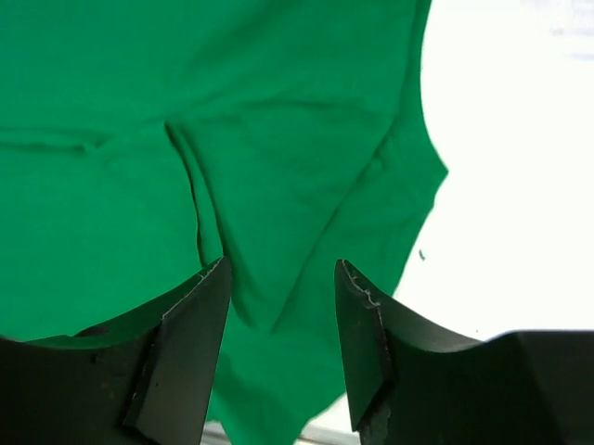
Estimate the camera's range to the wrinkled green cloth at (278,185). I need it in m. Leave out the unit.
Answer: 0.234
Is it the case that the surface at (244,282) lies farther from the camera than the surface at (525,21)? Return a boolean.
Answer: true
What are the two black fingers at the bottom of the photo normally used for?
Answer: They are used to grip and pick up objects.
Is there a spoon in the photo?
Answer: No, there isn't.
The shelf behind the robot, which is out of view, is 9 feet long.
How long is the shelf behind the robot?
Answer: 9 feet
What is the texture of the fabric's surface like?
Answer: Creased, with folds
